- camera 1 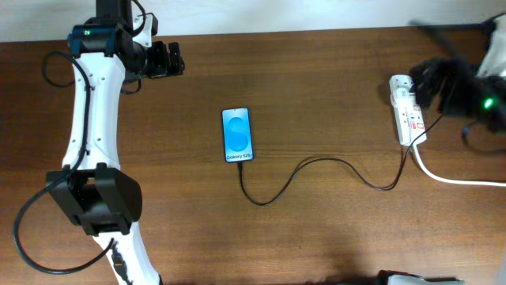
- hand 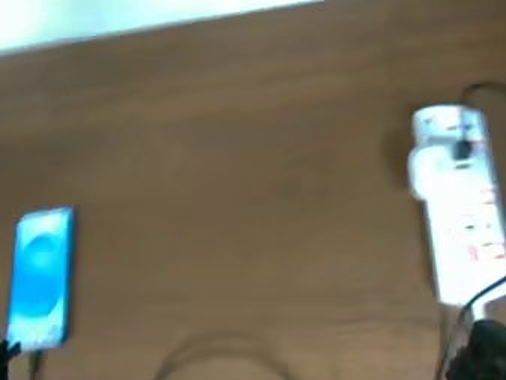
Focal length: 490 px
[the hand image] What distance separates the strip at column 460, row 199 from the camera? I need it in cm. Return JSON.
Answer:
{"value_cm": 49.5}
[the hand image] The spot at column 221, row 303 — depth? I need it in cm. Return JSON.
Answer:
{"value_cm": 53.0}
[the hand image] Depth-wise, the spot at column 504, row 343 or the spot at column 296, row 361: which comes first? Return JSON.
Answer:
{"value": "spot at column 504, row 343"}
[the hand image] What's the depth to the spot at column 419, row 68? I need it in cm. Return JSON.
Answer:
{"value_cm": 58.4}
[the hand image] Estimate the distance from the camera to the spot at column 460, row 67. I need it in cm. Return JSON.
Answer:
{"value_cm": 57.4}
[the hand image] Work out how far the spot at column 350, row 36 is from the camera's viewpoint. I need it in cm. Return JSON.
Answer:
{"value_cm": 61.7}
